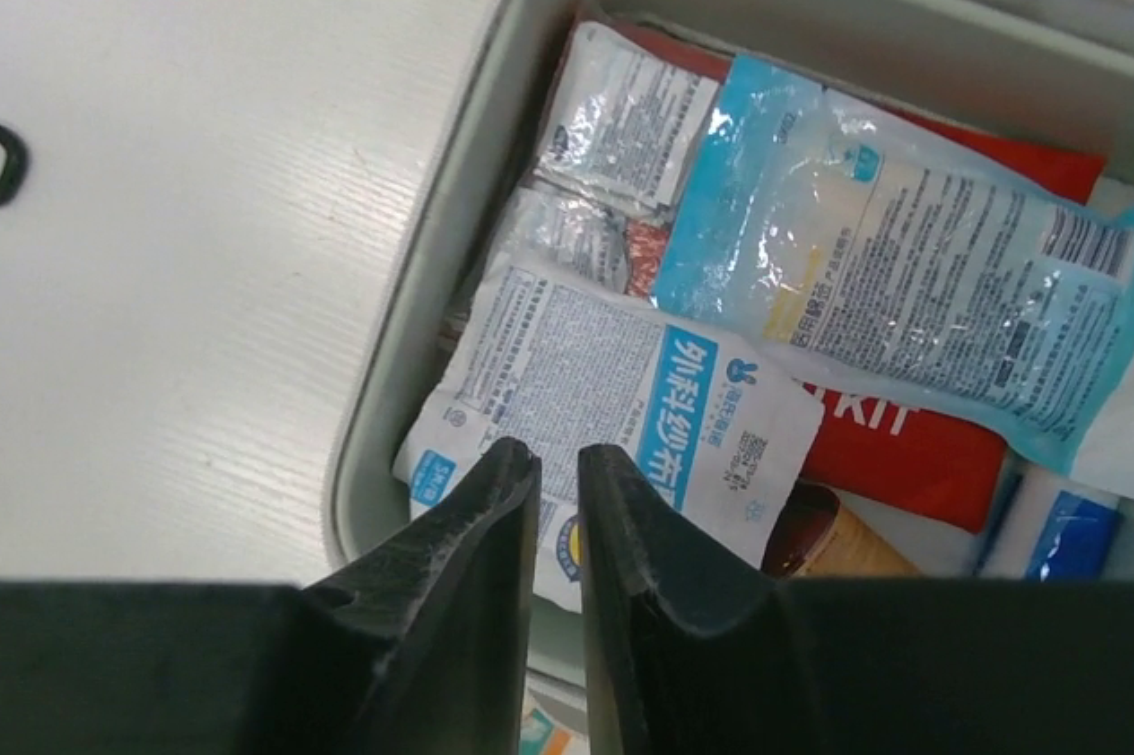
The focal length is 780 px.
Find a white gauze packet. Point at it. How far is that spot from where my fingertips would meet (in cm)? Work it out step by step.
Where the fingertips would meet: at (556, 452), depth ≈ 14.9 cm
White gauze packet: at (578, 370), depth ≈ 24.0 cm
Forward = object depth − fingertip depth = 24.0 − 14.9 = 9.1 cm
Right of the fingertips ≈ 0.5 cm
Down from the fingertips ≈ -1.4 cm
Distance = √(forward² + right² + down²) = √(9.1² + 0.5² + (-1.4)²) = 9.2 cm
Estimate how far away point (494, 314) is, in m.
0.24
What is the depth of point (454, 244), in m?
0.24
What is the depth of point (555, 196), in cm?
25.7
